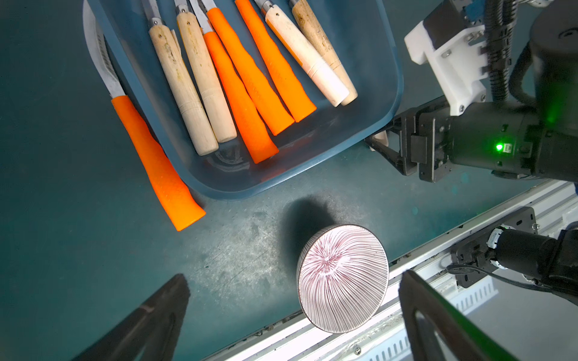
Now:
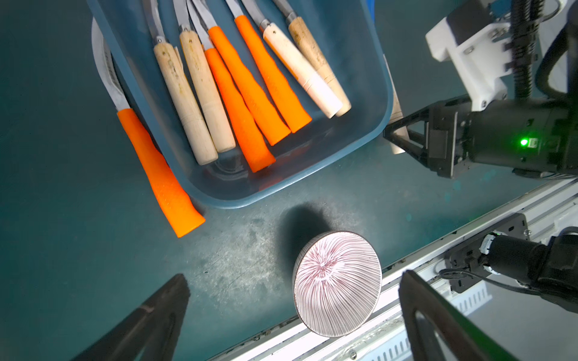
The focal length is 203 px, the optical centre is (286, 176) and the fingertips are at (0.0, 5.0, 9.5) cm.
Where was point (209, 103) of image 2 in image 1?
[208, 90]
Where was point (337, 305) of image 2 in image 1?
[342, 300]
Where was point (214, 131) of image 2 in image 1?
[214, 119]
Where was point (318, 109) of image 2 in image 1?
[323, 98]
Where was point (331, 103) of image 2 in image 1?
[337, 90]
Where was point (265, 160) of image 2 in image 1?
[268, 150]
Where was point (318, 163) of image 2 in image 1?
[323, 153]
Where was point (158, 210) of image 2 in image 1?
[157, 202]
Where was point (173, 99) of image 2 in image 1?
[170, 85]
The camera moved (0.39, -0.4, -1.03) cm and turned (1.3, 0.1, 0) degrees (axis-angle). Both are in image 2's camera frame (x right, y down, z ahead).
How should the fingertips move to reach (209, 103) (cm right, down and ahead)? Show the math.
Match in image 1: (208, 90)
Lens distortion: small
Without the rotation = (208, 90) rotated by (-1.3, -0.1, 0) degrees = (208, 95)
Parallax in y = 95 − 103 = -8 px, too small to triangulate
Depth ≈ 22.7 cm
Right of the camera ≈ -8.7 cm
Down from the camera ≈ -7.6 cm
From the fingertips = (right, down, depth) − fingertips = (-8.7, -7.6, 22.7) − (0.0, 5.0, 9.5) = (-8.7, -12.6, 13.2) cm
Between the fingers? no
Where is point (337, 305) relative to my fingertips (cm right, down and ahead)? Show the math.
Match in image 1: (342, 300)
Lens distortion: small
Without the rotation = (342, 300) rotated by (-1.3, -0.1, 0) degrees = (342, 306)
Parallax in x = 342 − 337 = 5 px, too small to triangulate
Depth ≈ 26.1 cm
Right of the camera ≈ 6.6 cm
Down from the camera ≈ 15.6 cm
From the fingertips = (right, down, depth) − fingertips = (6.6, 15.6, 26.1) − (0.0, 5.0, 9.5) = (6.6, 10.6, 16.6) cm
Between the fingers? no
